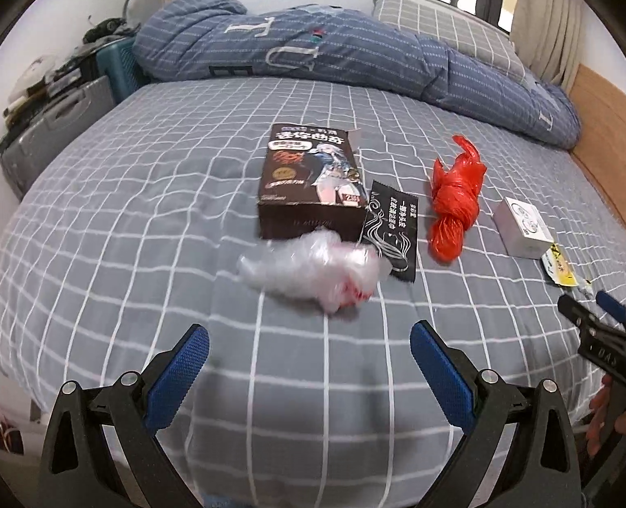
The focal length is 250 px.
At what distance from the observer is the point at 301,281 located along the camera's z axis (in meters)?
0.162

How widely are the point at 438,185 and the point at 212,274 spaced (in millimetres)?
252

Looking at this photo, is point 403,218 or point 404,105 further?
point 404,105

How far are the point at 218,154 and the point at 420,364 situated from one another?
336mm

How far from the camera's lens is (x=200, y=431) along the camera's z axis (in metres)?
0.123

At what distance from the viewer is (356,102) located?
517 millimetres

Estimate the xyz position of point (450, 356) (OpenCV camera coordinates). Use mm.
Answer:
(52, 38, 78)

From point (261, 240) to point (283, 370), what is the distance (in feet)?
0.374

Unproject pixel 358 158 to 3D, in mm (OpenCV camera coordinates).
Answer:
(63, -134, 329)

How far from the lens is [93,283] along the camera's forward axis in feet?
0.575

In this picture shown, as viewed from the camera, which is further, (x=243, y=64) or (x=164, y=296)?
(x=243, y=64)

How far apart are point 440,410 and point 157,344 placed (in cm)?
21.8

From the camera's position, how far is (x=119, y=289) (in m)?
0.180

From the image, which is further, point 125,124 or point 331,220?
point 125,124

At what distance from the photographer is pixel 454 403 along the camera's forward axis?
65 mm

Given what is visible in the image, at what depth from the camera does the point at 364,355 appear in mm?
168

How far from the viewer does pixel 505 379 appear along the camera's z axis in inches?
5.90
